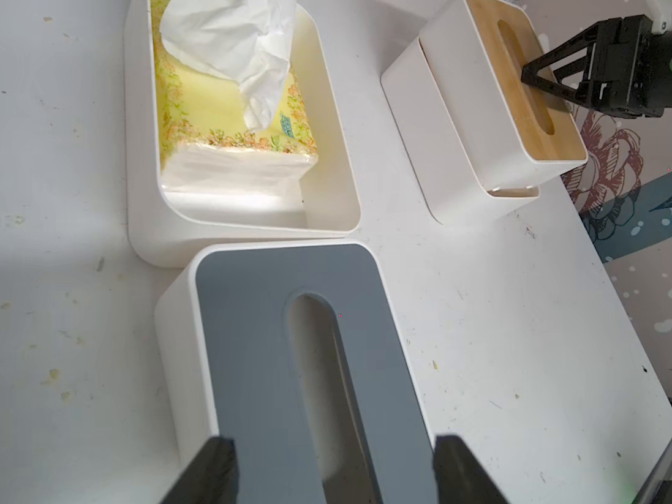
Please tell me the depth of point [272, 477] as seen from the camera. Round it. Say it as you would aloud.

Seventeen centimetres.

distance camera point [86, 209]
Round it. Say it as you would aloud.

Twenty-two centimetres.

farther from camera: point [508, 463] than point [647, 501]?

No.

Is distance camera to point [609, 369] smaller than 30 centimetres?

No.

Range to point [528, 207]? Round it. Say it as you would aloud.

Fifty-five centimetres.

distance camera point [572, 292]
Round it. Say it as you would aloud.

Fifty-four centimetres.

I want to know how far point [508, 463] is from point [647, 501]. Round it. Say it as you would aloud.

Twenty-three centimetres.

